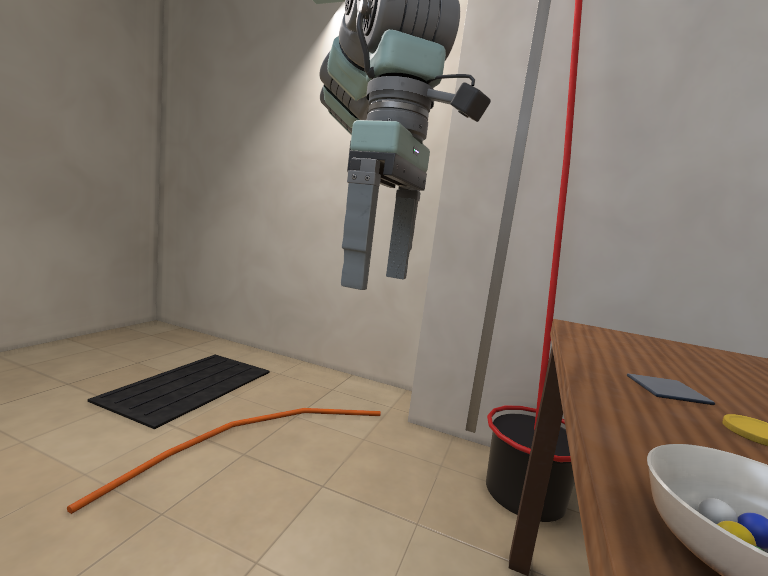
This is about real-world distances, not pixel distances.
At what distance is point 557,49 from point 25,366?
3104 millimetres

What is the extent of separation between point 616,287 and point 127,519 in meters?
1.98

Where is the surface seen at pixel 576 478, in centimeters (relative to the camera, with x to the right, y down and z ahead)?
(21.8, 21.6, 43.6)

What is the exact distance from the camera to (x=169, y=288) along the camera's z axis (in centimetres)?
309.3

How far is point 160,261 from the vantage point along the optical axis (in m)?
3.10

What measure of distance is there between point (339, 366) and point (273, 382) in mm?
464

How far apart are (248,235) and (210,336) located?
33.91 inches

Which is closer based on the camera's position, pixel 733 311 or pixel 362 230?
pixel 362 230

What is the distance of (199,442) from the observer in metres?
1.65

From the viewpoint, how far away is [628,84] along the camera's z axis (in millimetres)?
1527

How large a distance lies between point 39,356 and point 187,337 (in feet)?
2.73

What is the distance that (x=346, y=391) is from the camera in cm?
231.1

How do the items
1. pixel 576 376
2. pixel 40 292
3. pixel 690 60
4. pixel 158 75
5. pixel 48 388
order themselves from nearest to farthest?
1. pixel 576 376
2. pixel 690 60
3. pixel 48 388
4. pixel 40 292
5. pixel 158 75

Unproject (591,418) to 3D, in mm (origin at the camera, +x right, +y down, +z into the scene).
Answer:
(271, 170, 502)

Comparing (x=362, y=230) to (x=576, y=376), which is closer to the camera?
(x=362, y=230)

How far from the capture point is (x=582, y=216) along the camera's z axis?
163.7cm

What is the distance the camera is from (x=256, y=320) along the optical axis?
2.81 meters

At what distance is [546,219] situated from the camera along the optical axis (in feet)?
5.54

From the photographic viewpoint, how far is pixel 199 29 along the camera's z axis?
2.71 m

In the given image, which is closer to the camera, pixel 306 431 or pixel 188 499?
pixel 188 499

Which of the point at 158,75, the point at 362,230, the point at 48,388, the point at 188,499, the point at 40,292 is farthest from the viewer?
the point at 158,75

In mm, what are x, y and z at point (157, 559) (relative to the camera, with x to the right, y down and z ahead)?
(-646, 774, 1096)

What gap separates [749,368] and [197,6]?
3533 mm
